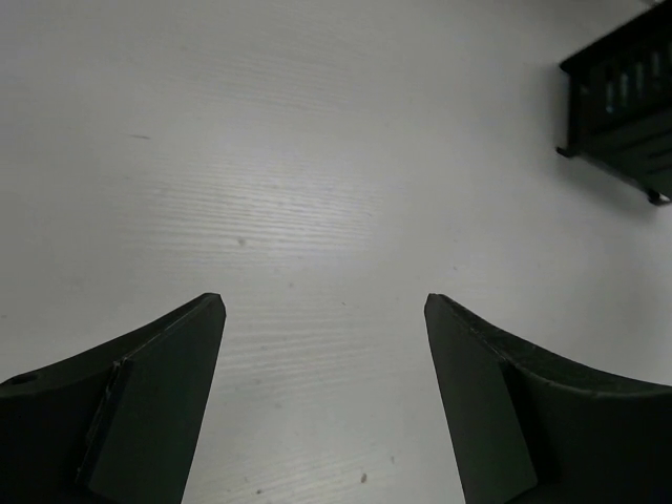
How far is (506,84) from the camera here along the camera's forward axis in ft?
1.27

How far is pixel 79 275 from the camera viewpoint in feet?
0.69

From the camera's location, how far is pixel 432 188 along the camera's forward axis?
32.8 cm

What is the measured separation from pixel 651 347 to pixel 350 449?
1.233ft

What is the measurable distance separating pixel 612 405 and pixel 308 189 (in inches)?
9.62

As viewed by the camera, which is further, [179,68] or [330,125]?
[330,125]

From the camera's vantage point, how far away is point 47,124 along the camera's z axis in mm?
214

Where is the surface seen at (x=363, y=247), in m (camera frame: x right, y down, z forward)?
(0.018, -0.008, 0.292)

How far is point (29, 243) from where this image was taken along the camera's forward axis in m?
0.20

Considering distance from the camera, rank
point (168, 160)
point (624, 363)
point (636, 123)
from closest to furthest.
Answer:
point (168, 160) < point (636, 123) < point (624, 363)

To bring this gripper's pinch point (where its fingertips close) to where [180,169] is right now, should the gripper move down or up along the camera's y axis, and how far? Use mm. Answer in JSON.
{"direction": "up", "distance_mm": 68}

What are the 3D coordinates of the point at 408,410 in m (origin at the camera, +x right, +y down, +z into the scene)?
(0.050, 0.108, 0.292)

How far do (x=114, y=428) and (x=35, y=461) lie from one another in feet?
0.06

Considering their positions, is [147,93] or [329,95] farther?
[329,95]

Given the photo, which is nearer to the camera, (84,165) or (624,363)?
(84,165)

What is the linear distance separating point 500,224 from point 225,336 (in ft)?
0.82

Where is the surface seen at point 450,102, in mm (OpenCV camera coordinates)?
(96, -133, 350)

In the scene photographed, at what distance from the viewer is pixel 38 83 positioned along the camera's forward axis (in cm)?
21.4

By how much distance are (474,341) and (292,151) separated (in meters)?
0.21

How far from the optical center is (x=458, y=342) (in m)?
0.11

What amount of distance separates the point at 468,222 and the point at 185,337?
0.913ft

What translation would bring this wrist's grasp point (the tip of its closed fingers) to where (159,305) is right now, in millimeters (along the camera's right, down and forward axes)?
(-94, 10, 77)

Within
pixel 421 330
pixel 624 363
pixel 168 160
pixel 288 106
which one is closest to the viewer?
pixel 168 160

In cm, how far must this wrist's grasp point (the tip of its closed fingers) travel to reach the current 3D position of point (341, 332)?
13.1

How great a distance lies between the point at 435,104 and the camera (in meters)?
0.34

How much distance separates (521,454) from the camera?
0.236 ft

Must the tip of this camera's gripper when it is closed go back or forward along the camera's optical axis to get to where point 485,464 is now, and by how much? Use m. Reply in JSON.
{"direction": "back", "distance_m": 0.060}
